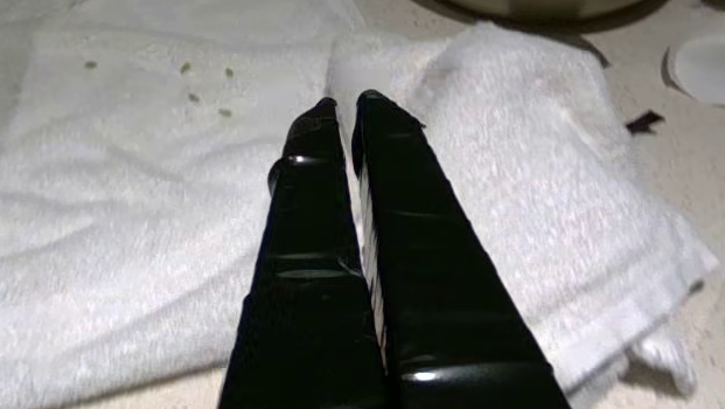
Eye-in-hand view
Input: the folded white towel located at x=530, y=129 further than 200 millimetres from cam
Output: yes
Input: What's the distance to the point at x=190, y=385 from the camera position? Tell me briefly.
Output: 338 millimetres.
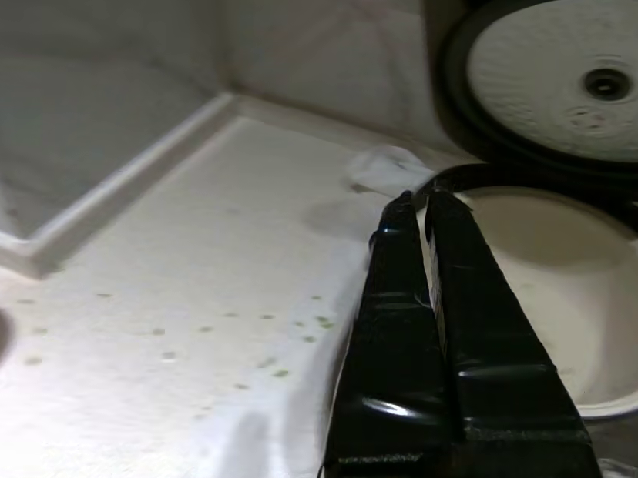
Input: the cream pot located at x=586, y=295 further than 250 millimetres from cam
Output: yes
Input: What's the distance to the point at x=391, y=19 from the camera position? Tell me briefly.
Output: 658 millimetres.
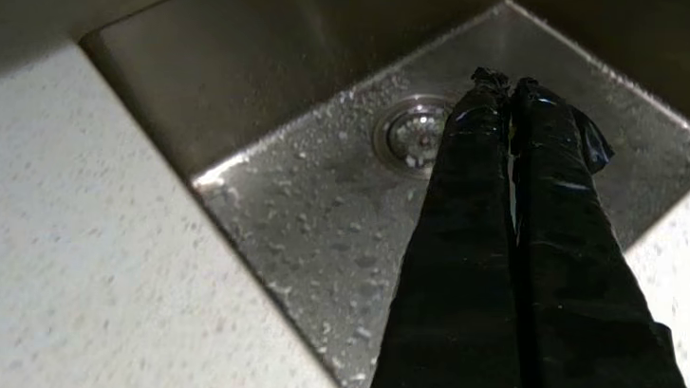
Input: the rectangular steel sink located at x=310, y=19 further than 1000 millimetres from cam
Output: no
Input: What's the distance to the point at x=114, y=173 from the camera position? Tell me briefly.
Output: 419 millimetres.
